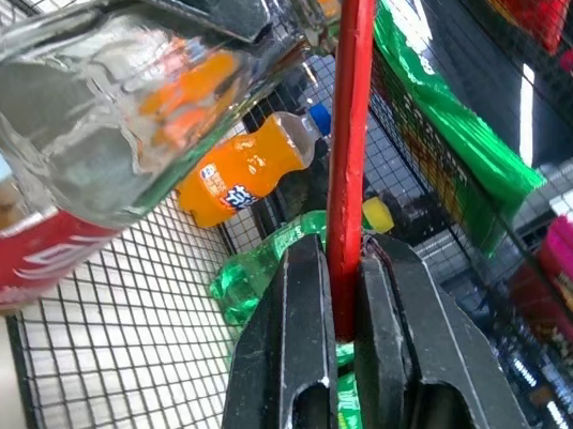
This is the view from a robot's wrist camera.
Quick one: depth of the point at <349, 112>? 76 mm
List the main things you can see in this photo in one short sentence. There is a red stick, an orange soda bottle, a green bottle, a large clear container, a shiny green packet and black wire mesh.
I'd like the distance from the camera to point <145, 274>. 278 mm
Does the camera see point <133, 399> from a shorter distance than point <345, 39>? Yes or no? No
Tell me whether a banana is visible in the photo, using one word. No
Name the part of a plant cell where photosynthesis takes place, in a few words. The chloroplast
what is distance between the point at <349, 112> and point <305, 272> 30 mm
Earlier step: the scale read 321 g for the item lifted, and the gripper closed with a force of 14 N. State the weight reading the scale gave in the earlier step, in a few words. 321 g
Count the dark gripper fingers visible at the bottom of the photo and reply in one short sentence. There are two dark gripper fingers.
